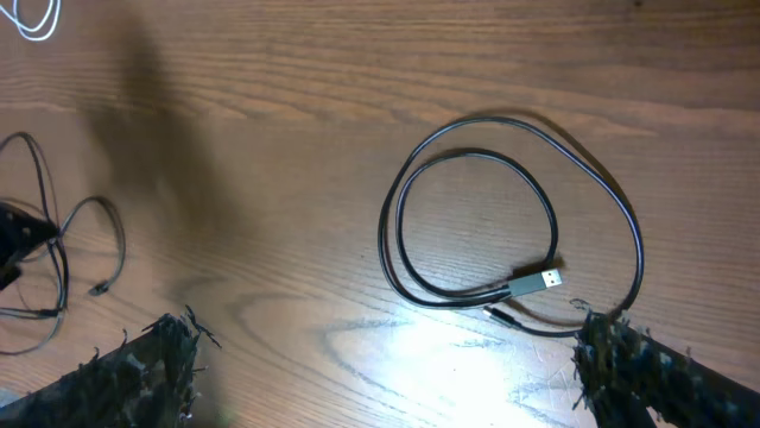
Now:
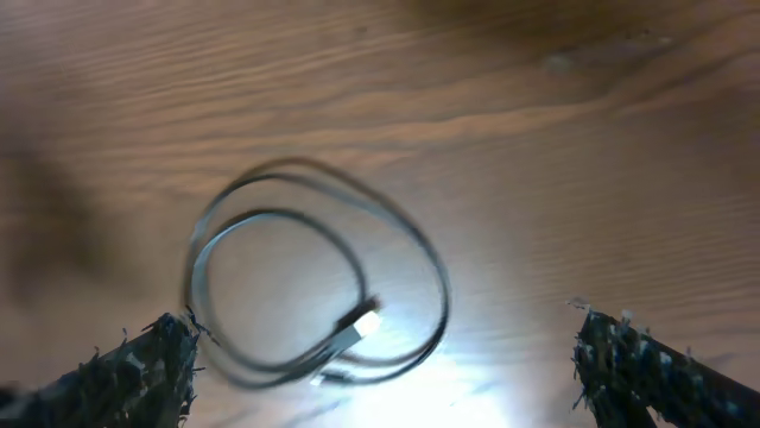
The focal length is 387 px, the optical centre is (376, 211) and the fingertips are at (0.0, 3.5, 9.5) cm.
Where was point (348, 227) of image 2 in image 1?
[557, 187]
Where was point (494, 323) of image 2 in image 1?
[681, 322]
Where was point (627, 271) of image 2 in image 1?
out of view
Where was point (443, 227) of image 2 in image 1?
[657, 212]
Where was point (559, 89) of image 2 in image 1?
out of view
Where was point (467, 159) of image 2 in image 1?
[711, 152]
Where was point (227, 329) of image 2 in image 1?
[409, 245]
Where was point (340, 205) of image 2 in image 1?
[561, 164]
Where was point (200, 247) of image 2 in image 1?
[409, 169]
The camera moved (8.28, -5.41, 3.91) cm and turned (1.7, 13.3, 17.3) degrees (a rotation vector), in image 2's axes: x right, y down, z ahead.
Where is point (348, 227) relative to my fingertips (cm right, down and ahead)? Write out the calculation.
Match in image 1: (557, 187)
Lens distortion: small
With the camera's turn undone = (557, 187) rotated by (-1.7, -13.3, -17.3) degrees = (445, 164)
Parallax in x = 445 - 348 = 97 px
Pixels from centre = 445 - 376 = 69 px
Depth = (focal length · move right - pixels from centre · move ahead) / parallax = (387 · 8.28 - 69 · 3.91) / 97 = (3204.36 - 269.79) / 97 = 2934.57 / 97 = 30.3 cm
Right of the camera = (x - centre x) · depth / focal length = (348 - 376) · 30.3 / 387 = -2.2 cm
Down from the camera = (y - centre y) · depth / focal length = (227 - 211) · 30.3 / 387 = 1.3 cm
Offset = (right, down, depth) - fingertips = (-2.2, 1.3, 30.3) - (0.0, 3.5, 9.5) = (-2.2, -2.2, 20.8) cm
If I closed now, would that point be between the fingertips? no
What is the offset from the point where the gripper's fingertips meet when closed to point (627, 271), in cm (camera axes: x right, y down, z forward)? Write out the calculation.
Match in image 1: out of view, so can't triangulate
Depth ≈ 27.3 cm
Right of the camera ≈ 18.0 cm
Down from the camera ≈ 4.3 cm
Offset = (right, down, depth) - fingertips = (18.0, 4.3, 27.3) - (0.0, 3.5, 9.5) = (18.0, 0.8, 17.8) cm
If I closed now, would that point be between the fingertips? no
